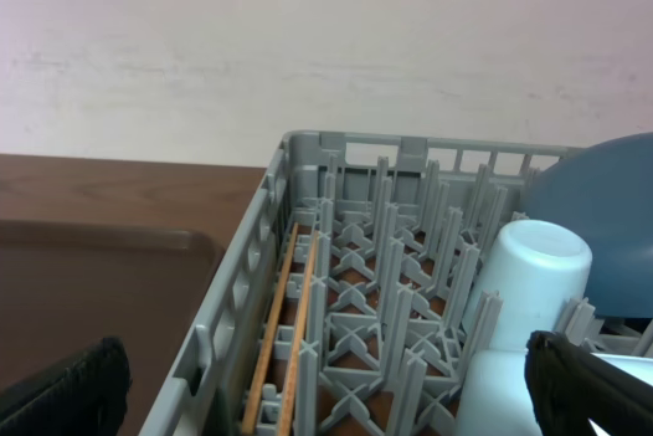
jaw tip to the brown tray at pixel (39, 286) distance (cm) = 37.1
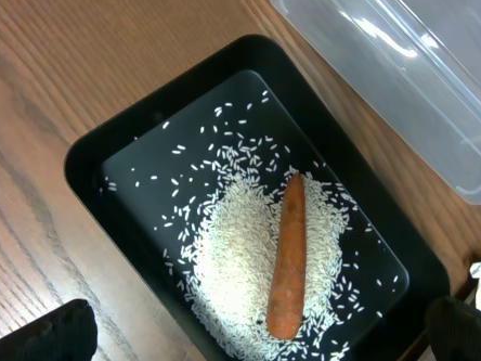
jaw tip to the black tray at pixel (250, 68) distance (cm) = 25.3
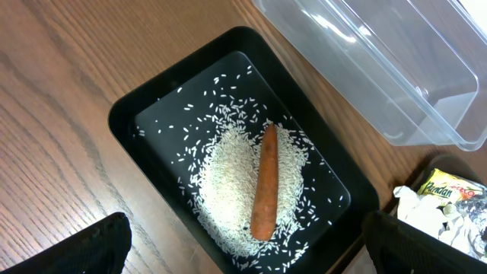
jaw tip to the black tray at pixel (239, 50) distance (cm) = 25.3
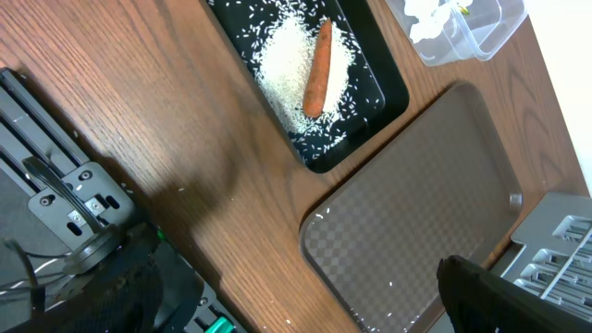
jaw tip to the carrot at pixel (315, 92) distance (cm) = 30.4
